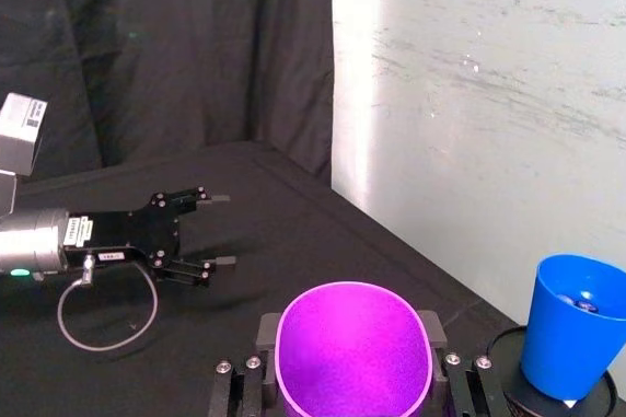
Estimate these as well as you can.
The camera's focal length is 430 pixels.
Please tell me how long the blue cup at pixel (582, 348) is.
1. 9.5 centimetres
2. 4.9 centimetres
1. 9.5 centimetres
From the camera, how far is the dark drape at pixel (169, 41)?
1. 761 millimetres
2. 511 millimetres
1. 761 millimetres
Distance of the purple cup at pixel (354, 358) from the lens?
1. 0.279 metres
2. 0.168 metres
2. 0.168 metres
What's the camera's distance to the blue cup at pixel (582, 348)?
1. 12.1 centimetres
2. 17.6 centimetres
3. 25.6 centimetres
3. 25.6 centimetres
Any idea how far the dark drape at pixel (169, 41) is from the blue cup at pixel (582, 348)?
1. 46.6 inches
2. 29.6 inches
2. 29.6 inches
